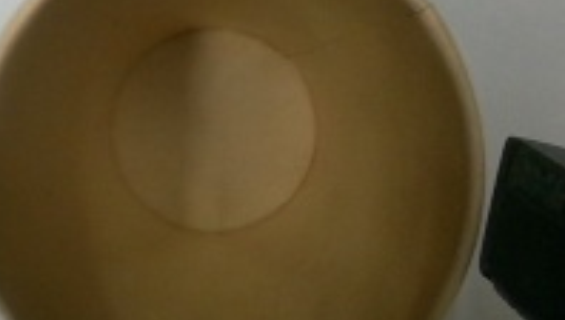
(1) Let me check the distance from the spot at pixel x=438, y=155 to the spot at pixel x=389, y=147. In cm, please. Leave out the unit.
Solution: 1.9
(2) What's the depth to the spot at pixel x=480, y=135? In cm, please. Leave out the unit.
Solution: 8.0
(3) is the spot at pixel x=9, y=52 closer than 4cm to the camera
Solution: nope
